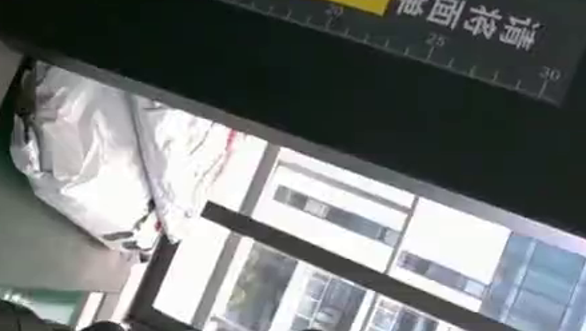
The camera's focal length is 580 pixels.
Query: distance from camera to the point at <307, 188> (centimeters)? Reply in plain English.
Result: The z-distance from the camera to the point at <307, 188> is 272.0 cm.
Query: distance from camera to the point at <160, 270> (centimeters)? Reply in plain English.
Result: The z-distance from the camera to the point at <160, 270> is 226.7 cm.
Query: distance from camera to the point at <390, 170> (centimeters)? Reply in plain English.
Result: The z-distance from the camera to the point at <390, 170> is 27.7 cm.
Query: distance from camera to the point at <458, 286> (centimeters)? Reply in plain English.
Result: The z-distance from the camera to the point at <458, 286> is 253.9 cm.
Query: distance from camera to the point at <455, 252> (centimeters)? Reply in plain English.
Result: The z-distance from the camera to the point at <455, 252> is 259.5 cm.
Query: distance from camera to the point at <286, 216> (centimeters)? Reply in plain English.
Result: The z-distance from the camera to the point at <286, 216> is 267.1 cm.
